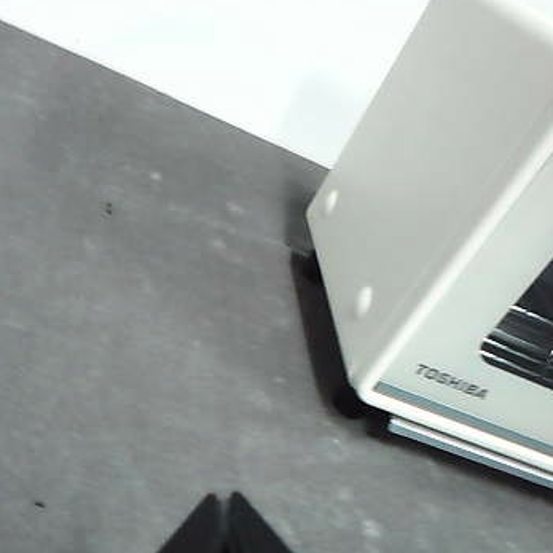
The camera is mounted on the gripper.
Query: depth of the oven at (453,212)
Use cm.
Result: 33.0cm.
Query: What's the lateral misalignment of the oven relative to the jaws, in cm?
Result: Right 10.2cm.
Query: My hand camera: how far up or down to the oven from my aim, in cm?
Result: Up 0.9cm.
